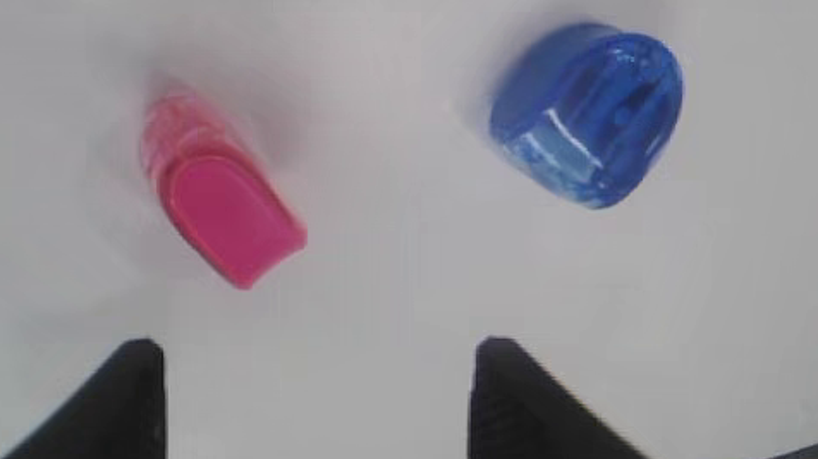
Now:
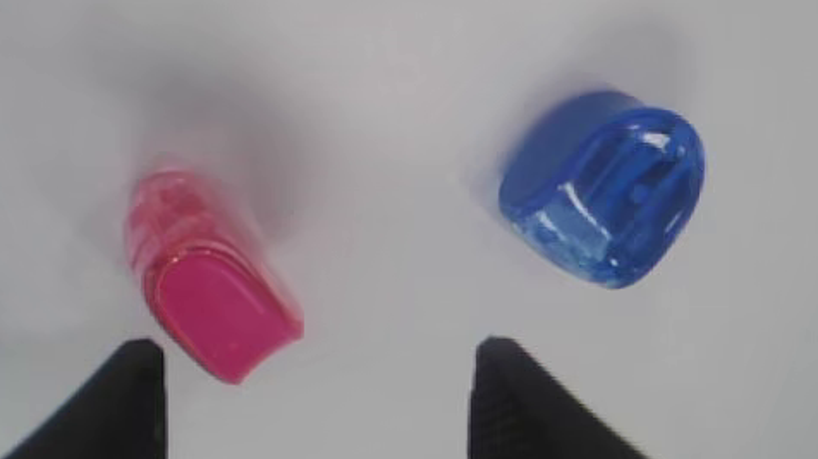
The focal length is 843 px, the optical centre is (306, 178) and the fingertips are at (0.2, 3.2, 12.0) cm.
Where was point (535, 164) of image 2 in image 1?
[521, 90]
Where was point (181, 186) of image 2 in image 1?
[189, 104]
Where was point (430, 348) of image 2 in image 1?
[427, 270]
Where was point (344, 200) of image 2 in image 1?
[343, 126]
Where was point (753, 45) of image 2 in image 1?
out of view
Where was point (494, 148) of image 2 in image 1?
[482, 78]
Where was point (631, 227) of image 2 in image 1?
[614, 149]
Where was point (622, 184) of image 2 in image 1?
[605, 108]
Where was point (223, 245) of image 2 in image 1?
[232, 152]
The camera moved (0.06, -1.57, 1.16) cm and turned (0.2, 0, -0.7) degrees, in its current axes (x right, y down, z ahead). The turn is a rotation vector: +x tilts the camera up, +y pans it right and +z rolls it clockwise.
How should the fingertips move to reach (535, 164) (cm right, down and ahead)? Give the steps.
Same point in image 1: (521, 90)
Lens distortion: small
With the camera's turn undone = (521, 90) rotated by (-0.2, 0, 0.7) degrees = (522, 96)
Disparity in y = 96 - 164 = -68 px
Pixels from centre = 96 - 178 = -82 px
Depth = (focal length * move down - pixels from centre * move ahead) / disparity = (843 * (-1.57) - (-82) * 1.16) / (-68) = (-1323.51 - (-95.12)) / (-68) = -1228.39 / (-68) = 18.1 cm
Right of the camera = (x - centre x) * depth / focal length = (535 - 306) * 18.1 / 843 = 4.9 cm
Down from the camera = (y - centre y) * depth / focal length = (164 - 178) * 18.1 / 843 = -0.3 cm
Offset = (right, down, depth) - fingertips = (4.9, -0.3, 18.1) - (0.2, 3.2, 12.0) = (4.7, -3.5, 6.1) cm
Between the fingers? no
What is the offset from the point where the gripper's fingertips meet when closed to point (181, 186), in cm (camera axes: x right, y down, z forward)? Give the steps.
Same point in image 1: (189, 104)
Lens distortion: small
With the camera's turn undone = (189, 104) rotated by (-0.2, 0, 0.7) degrees = (190, 106)
Disparity in y = 106 - 186 = -80 px
Pixels from centre = 106 - 178 = -72 px
Depth = (focal length * move down - pixels from centre * move ahead) / disparity = (843 * (-1.57) - (-72) * 1.16) / (-80) = (-1323.51 - (-83.52)) / (-80) = -1239.99 / (-80) = 15.5 cm
Right of the camera = (x - centre x) * depth / focal length = (181 - 306) * 15.5 / 843 = -2.3 cm
Down from the camera = (y - centre y) * depth / focal length = (186 - 178) * 15.5 / 843 = 0.1 cm
Offset = (right, down, depth) - fingertips = (-2.3, 0.1, 15.5) - (0.2, 3.2, 12.0) = (-2.5, -3.1, 3.5) cm
Between the fingers? no
